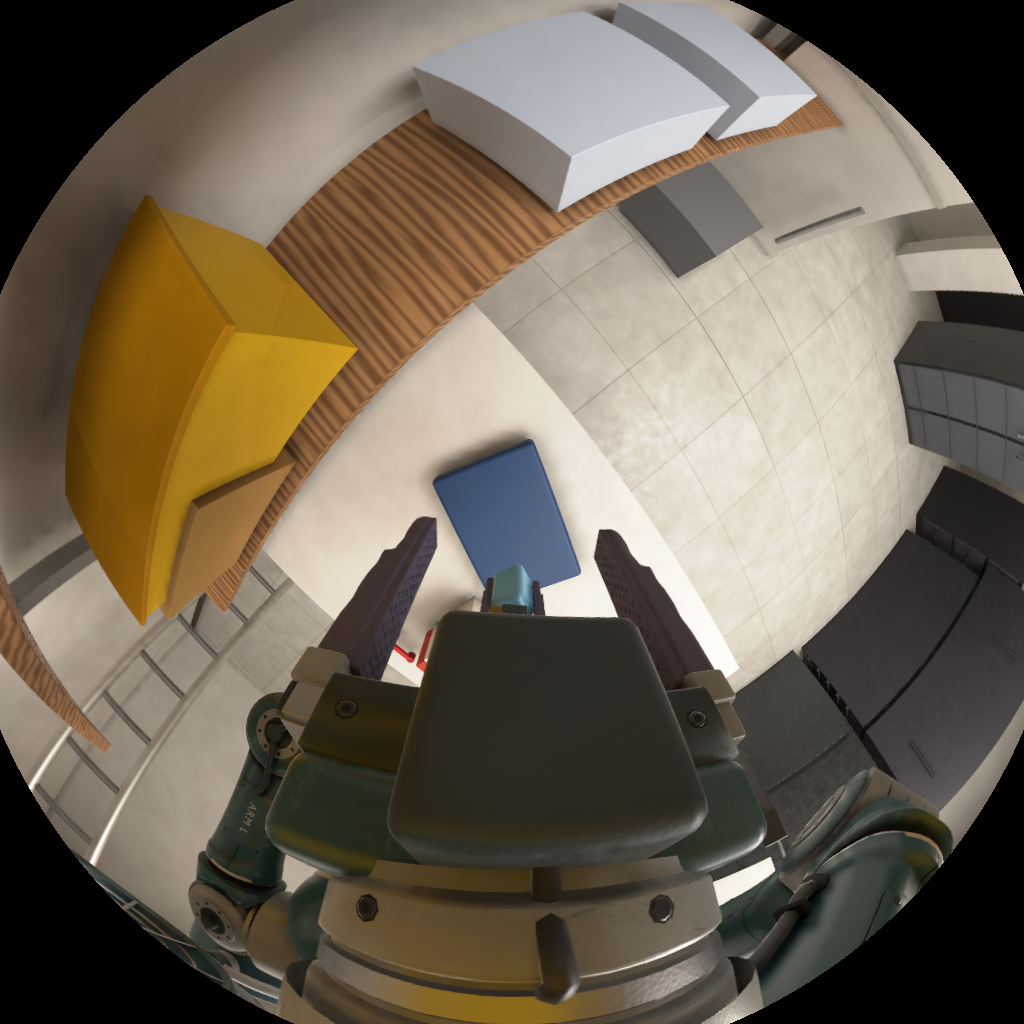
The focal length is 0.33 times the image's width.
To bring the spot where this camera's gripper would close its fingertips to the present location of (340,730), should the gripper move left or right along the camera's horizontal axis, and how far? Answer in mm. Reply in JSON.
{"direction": "left", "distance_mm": 33}

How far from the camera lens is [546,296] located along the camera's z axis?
1.318 m

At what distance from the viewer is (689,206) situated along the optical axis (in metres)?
0.811

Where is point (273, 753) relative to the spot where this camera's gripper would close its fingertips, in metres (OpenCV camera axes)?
(-0.201, 0.188, 0.009)

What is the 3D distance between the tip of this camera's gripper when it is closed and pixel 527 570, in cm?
56.8

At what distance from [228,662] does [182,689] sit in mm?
647

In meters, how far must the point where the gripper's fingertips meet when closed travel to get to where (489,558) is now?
0.554

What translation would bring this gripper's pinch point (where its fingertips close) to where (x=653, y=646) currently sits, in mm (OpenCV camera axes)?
(40, 28, -78)

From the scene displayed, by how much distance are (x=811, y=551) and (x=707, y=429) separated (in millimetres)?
1449

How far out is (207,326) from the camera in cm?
17.7

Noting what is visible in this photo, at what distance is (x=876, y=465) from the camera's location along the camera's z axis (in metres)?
1.532

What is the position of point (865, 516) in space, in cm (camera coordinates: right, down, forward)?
(297.8, 3.8, 169.3)

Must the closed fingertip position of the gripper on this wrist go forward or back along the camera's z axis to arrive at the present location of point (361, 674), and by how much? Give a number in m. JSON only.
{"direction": "back", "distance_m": 0.095}

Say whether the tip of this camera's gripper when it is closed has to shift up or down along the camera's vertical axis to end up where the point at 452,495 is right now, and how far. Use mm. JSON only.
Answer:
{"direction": "up", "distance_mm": 46}

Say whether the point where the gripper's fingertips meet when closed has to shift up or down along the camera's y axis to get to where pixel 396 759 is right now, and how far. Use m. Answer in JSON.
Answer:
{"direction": "down", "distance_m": 0.027}

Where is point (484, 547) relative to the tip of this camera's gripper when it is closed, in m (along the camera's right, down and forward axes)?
(-0.061, 0.062, 0.536)

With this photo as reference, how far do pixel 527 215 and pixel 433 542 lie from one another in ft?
2.039

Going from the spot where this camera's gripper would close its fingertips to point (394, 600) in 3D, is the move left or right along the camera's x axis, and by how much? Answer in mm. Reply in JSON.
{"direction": "left", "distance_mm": 41}

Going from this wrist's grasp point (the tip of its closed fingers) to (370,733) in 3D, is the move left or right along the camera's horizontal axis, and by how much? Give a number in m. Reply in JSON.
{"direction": "left", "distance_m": 0.027}

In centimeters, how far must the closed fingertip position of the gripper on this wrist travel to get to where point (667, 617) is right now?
8.8
